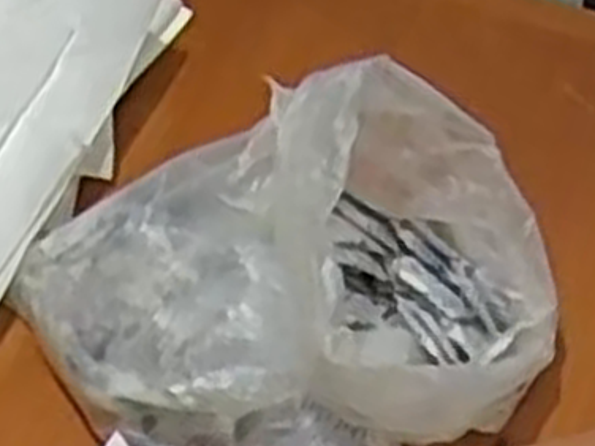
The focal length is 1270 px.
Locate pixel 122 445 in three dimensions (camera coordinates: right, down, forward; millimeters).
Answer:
(-60, 77, 454)

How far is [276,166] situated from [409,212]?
98 millimetres

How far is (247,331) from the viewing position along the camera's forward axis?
1.686 ft

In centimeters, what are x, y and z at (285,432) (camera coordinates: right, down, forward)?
(-0.5, 8.5, 52.3)

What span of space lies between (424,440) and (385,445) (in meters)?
0.017

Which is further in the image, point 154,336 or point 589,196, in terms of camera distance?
point 589,196

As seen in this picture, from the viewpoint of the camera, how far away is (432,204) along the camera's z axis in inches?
23.48

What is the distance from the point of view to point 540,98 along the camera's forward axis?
0.723m

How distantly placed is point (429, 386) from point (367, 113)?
14.2cm

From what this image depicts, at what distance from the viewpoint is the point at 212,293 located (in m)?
0.526

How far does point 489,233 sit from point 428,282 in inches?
1.44

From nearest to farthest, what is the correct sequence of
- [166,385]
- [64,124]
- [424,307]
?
[166,385] < [424,307] < [64,124]

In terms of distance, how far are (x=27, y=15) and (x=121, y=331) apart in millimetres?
236

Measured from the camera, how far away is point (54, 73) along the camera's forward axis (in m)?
0.671

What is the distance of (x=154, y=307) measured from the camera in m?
0.529

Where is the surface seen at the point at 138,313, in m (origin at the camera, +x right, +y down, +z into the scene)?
(-0.065, 0.037, 0.533)

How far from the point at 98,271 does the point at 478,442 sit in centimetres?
17.6

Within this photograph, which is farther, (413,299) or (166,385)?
(413,299)

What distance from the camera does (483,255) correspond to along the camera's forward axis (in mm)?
589

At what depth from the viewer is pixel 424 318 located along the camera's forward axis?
0.568 m

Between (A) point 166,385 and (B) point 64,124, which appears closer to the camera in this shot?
(A) point 166,385

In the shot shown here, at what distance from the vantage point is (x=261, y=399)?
0.514 meters

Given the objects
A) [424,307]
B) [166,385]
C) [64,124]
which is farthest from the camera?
[64,124]
